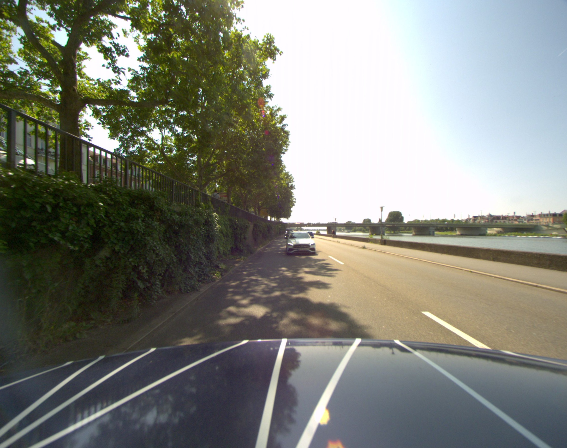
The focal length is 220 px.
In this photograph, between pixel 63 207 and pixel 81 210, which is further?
pixel 81 210

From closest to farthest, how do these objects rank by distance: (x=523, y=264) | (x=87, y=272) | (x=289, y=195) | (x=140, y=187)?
(x=87, y=272)
(x=140, y=187)
(x=523, y=264)
(x=289, y=195)

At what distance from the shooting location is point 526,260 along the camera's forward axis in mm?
8864

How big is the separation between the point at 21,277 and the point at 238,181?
13.8m

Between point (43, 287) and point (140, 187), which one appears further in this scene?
point (140, 187)

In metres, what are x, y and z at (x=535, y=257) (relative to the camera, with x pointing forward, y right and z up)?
(8.53, 10.00, -1.35)

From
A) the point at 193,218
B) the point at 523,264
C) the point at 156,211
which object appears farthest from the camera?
the point at 523,264

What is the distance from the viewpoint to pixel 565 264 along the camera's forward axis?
761cm

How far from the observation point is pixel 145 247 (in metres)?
3.95

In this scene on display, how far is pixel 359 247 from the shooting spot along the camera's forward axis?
20803mm

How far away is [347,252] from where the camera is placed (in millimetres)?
16175

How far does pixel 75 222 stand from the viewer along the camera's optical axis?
305 cm

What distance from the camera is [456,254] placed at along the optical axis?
12560 millimetres

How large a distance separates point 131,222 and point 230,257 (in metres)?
8.73

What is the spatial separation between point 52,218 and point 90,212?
1.29 feet

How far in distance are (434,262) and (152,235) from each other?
1258 centimetres

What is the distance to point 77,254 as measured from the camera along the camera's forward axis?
2882 millimetres

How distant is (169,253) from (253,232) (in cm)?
1681

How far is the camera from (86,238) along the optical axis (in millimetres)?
3117

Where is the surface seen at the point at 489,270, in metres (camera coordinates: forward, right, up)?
(8.72, 8.35, -1.90)

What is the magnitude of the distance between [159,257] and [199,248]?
6.28 ft

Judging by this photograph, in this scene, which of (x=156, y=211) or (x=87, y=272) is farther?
(x=156, y=211)

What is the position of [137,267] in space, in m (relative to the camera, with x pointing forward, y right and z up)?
(3.88, -2.59, -0.78)
